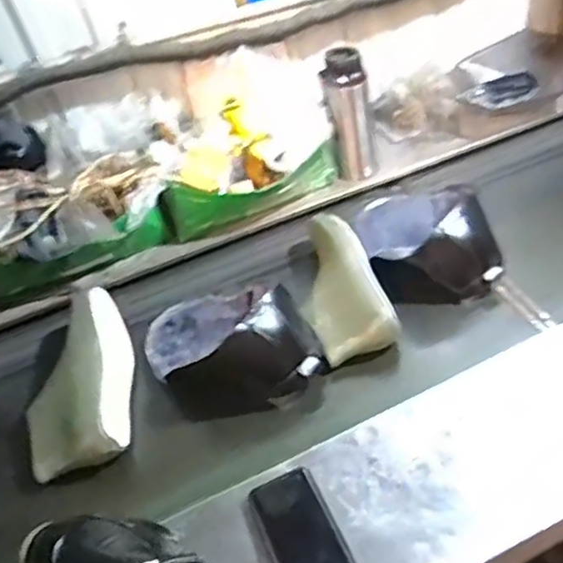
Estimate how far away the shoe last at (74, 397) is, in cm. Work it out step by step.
Edges: (83, 290), (74, 473)
Real span ≈ 25.9 cm
Span in the image = sqrt((83 - 74)^2 + (473 - 290)^2) = 183 px
Focal length ≈ 650 px
Distance = focal length * real span / span in the image = 650 * 25.9 / 183 = 92.0 cm
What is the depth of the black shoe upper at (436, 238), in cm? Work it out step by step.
Edges: (360, 241), (497, 241)
Real span ≈ 22.7 cm
Span in the image = 497 - 360 = 137 px
Distance = focal length * real span / span in the image = 650 * 22.7 / 137 = 107.7 cm
